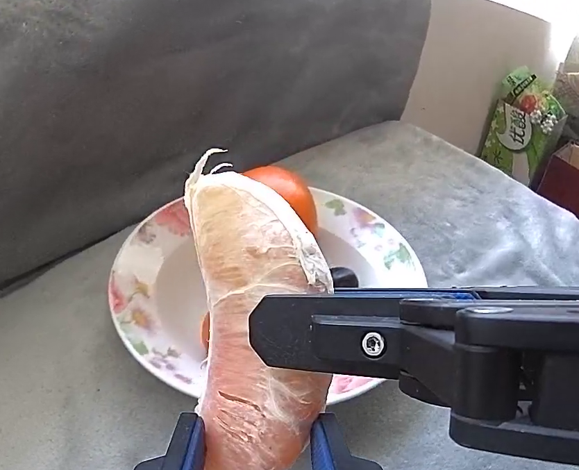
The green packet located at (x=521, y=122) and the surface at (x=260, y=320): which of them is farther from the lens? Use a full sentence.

In this photo, of the green packet located at (x=521, y=122) and the surface at (x=260, y=320), the more distant one is the green packet located at (x=521, y=122).

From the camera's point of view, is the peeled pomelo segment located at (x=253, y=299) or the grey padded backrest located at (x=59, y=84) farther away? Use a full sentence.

Of the grey padded backrest located at (x=59, y=84) and the peeled pomelo segment located at (x=253, y=299), the one farther from the camera is the grey padded backrest.

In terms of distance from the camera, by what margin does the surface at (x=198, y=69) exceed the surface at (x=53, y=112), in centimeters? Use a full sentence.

Behind the surface at (x=53, y=112), at a greater camera distance, sits the surface at (x=198, y=69), by 7cm.

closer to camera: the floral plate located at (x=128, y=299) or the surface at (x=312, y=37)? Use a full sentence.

Looking at the floral plate located at (x=128, y=299) and the surface at (x=312, y=37), what sits nearer the lens is the floral plate located at (x=128, y=299).

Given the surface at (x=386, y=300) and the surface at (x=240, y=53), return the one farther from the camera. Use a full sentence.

In this photo, of the surface at (x=386, y=300) and the surface at (x=240, y=53), the more distant one is the surface at (x=240, y=53).

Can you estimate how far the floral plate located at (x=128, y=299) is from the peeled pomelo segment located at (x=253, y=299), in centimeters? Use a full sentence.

The distance separating the peeled pomelo segment located at (x=253, y=299) and the floral plate located at (x=128, y=299) is roughly 12cm.

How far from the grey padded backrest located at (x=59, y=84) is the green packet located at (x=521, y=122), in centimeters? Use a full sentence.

The direct distance between the green packet located at (x=521, y=122) and the grey padded backrest located at (x=59, y=84) works out to 76cm.

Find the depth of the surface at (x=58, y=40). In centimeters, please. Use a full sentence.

Looking through the camera, the surface at (x=58, y=40) is about 19cm away.

